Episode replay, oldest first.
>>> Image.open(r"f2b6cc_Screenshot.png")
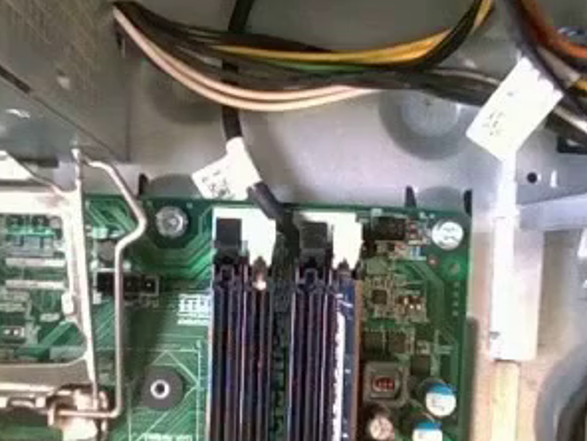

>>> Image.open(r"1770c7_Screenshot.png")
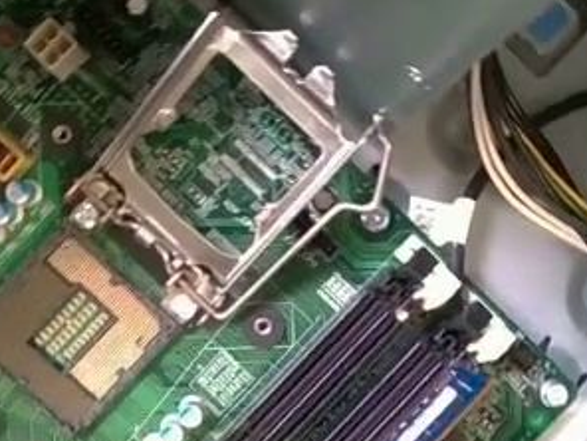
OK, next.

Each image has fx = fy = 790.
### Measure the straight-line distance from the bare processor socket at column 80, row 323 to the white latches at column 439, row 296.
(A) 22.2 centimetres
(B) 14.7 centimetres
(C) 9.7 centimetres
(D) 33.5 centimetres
(C) 9.7 centimetres

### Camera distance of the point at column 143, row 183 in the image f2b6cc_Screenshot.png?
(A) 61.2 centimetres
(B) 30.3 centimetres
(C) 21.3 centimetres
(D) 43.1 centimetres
(C) 21.3 centimetres

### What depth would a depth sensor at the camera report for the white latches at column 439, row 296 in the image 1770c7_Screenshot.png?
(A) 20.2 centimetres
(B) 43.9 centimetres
(A) 20.2 centimetres

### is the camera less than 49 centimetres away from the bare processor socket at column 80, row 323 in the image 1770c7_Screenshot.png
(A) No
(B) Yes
(B) Yes

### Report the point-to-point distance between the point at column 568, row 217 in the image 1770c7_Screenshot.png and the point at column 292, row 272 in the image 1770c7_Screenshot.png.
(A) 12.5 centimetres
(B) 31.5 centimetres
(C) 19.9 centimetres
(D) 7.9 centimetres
(D) 7.9 centimetres

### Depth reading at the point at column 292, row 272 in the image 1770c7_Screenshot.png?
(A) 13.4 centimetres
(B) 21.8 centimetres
(B) 21.8 centimetres

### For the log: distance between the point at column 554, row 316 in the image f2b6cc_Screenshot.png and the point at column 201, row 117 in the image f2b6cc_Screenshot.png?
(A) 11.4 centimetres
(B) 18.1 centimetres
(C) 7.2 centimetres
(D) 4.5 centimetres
(A) 11.4 centimetres

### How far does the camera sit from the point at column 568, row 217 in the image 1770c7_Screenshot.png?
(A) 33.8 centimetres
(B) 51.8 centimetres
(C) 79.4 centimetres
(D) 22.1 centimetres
(D) 22.1 centimetres

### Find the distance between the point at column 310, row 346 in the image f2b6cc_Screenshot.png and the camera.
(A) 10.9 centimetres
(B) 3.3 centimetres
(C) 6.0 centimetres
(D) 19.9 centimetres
(D) 19.9 centimetres

